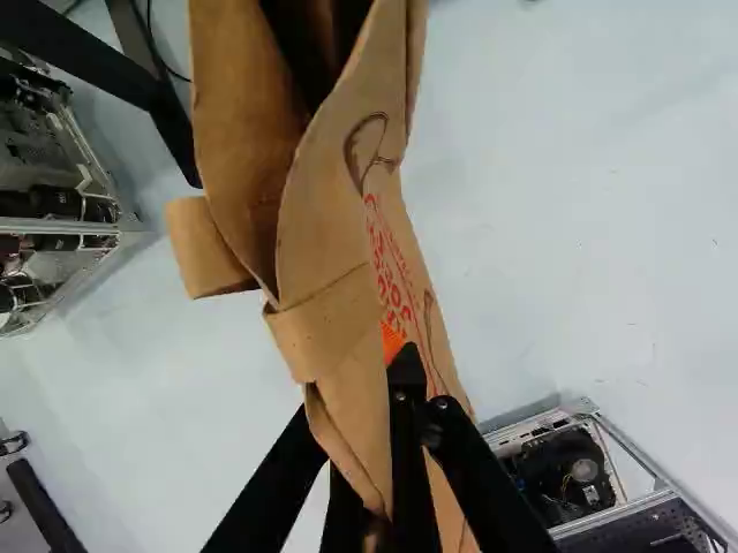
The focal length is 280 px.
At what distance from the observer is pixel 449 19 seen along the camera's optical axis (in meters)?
0.610

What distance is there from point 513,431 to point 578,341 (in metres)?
0.272

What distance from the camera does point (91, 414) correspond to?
2.840ft

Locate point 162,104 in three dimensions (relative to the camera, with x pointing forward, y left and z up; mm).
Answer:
(646, 523, 439)

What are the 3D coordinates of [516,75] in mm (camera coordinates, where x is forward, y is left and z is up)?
(612, -308, 477)

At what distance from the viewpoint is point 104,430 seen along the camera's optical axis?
2.851 feet

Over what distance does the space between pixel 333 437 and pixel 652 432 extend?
974 mm

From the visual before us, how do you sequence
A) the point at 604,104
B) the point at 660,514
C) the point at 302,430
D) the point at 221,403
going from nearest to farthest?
the point at 302,430 < the point at 660,514 < the point at 604,104 < the point at 221,403

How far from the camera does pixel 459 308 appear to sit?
693 millimetres

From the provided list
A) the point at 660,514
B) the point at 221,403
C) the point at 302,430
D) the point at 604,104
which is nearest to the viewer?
the point at 302,430

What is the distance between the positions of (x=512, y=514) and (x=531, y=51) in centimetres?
84.6

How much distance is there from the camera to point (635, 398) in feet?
2.217

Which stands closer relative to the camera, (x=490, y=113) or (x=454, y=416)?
(x=454, y=416)

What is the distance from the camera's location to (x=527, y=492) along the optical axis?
57.1 centimetres

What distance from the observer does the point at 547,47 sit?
0.598 meters

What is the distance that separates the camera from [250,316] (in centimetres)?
75.5

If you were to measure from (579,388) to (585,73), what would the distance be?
74.2 centimetres

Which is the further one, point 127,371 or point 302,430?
point 127,371

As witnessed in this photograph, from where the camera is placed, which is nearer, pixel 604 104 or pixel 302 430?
pixel 302 430

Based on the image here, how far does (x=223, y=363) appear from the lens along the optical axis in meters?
0.785

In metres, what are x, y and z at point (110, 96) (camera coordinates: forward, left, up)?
(0.713, 0.728, 0.516)

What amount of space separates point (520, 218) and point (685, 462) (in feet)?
2.556

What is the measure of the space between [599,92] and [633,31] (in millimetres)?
151
